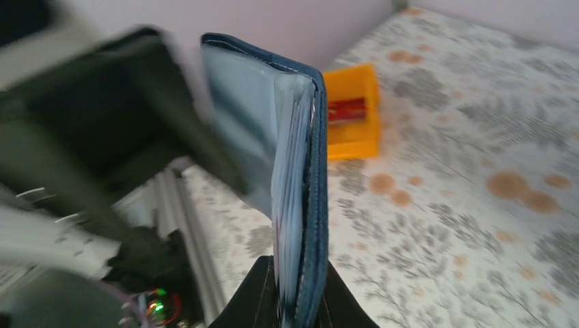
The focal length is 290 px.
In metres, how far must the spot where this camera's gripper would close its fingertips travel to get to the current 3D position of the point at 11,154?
0.11

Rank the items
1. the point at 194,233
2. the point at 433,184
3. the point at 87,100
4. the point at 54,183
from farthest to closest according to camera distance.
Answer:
the point at 194,233, the point at 433,184, the point at 87,100, the point at 54,183

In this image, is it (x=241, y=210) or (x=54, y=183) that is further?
(x=241, y=210)

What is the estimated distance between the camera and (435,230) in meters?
0.41

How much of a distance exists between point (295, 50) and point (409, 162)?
39.5 centimetres

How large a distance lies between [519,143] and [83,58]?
1.740ft

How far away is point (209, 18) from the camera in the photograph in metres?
0.58

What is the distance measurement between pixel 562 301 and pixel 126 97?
17.90 inches

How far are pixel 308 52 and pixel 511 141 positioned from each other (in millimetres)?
475

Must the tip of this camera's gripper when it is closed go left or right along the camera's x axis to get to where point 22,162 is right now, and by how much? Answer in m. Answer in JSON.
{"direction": "left", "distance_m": 0.096}

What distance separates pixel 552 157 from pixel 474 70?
21.6 cm

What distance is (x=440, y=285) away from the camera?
1.223ft

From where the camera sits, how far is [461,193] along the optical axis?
0.43 meters

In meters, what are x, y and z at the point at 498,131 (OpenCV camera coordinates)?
(0.327, -0.055, 0.456)

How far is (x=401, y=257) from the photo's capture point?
41.0 cm

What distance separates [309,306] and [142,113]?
124 millimetres

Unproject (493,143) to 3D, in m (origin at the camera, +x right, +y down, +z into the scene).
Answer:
(0.314, -0.035, 0.449)

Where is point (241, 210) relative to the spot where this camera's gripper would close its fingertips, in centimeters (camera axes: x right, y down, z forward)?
(-9.8, 5.2, 47.8)

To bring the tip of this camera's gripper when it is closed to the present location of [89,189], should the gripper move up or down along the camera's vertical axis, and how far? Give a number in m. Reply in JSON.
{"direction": "up", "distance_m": 0.026}

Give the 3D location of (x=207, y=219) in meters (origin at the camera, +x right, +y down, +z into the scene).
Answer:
(-0.169, 0.108, 0.596)

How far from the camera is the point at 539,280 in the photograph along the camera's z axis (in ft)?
1.11

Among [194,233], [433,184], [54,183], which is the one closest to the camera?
[54,183]

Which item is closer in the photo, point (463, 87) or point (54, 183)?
point (54, 183)

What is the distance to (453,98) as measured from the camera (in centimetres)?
52.5

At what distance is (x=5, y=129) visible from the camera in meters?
0.10

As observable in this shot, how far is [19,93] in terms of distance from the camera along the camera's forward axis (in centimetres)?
11.4

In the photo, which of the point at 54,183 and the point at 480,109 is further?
the point at 480,109
